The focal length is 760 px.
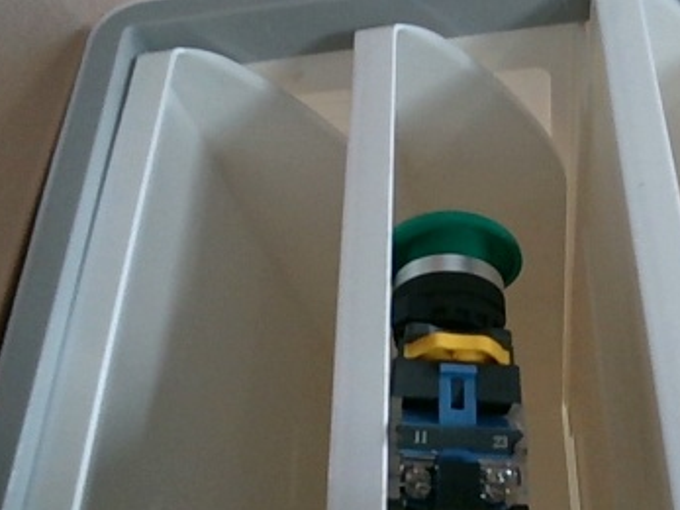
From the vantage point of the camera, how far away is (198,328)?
0.797ft

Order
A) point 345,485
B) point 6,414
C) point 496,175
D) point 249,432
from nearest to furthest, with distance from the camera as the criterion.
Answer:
1. point 345,485
2. point 6,414
3. point 496,175
4. point 249,432

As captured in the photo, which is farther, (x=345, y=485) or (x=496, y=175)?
(x=496, y=175)

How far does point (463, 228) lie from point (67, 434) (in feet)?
0.34

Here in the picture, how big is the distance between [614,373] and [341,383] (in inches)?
3.12

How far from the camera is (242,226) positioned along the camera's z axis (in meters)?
0.28

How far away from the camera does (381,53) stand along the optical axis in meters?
0.21

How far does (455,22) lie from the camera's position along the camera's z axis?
0.22 m

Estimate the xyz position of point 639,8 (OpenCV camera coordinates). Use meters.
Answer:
(0.078, -0.064, 0.195)

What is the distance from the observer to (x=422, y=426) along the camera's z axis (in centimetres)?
15.5

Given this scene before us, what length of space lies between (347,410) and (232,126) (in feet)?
0.41

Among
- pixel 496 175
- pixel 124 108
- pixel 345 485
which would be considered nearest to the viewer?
pixel 345 485

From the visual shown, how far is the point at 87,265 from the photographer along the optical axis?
193 millimetres

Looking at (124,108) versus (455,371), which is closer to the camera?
(455,371)

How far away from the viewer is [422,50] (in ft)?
0.71

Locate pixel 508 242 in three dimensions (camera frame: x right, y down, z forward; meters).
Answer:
(0.042, -0.003, 0.187)

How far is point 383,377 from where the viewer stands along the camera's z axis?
0.16m

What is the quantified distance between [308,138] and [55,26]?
81 millimetres

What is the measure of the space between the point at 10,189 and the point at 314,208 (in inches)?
4.58

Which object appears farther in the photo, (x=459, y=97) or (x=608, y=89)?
(x=459, y=97)

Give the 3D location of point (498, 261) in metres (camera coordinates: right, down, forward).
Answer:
(0.040, 0.002, 0.187)

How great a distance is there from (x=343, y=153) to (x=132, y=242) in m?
0.09

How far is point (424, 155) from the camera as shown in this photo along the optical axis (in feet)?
0.79
